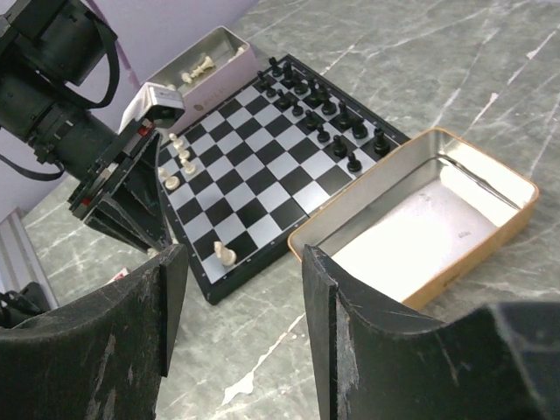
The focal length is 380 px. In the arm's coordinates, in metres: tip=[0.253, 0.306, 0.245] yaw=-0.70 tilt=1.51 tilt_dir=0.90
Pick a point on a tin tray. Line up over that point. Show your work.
Tin tray: at (435, 207)
Where the gripper would land: (352, 381)
Error right in the picture ≈ 0.105 m
Error up in the picture ≈ 0.151 m
Picture right, in the arm's axes = (cos(yaw), sin(yaw)) = (cos(-0.70), sin(-0.70)) = (0.765, -0.644)
Picture up, in the arm's axes = (-sin(yaw), cos(yaw)) = (0.644, 0.765)
Move = error right × picture right + error up × picture up = 0.105 × (0.765, -0.644) + 0.151 × (0.644, 0.765) = (0.178, 0.048) m
New position = tip + move = (0.253, 0.306) + (0.178, 0.048) = (0.431, 0.354) m
Distance to move = √(0.178² + 0.048²) = 0.184 m
Lined up before moving (within 0.02 m)? 0.184 ≥ 0.02, so no
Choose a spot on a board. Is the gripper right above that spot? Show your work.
Board: at (270, 174)
Where the gripper would land: (352, 381)
Error right in the picture ≈ -0.062 m
Error up in the picture ≈ 0.235 m
Picture right, in the arm's axes = (cos(yaw), sin(yaw)) = (cos(-0.70), sin(-0.70)) = (0.765, -0.644)
Picture up, in the arm's axes = (-sin(yaw), cos(yaw)) = (0.644, 0.765)
Move = error right × picture right + error up × picture up = -0.062 × (0.765, -0.644) + 0.235 × (0.644, 0.765) = (0.104, 0.220) m
New position = tip + move = (0.253, 0.306) + (0.104, 0.220) = (0.357, 0.526) m
Distance to move = √(0.104² + 0.220²) = 0.243 m
Lined up (within 0.02 m)? 0.243 ≥ 0.02, so no
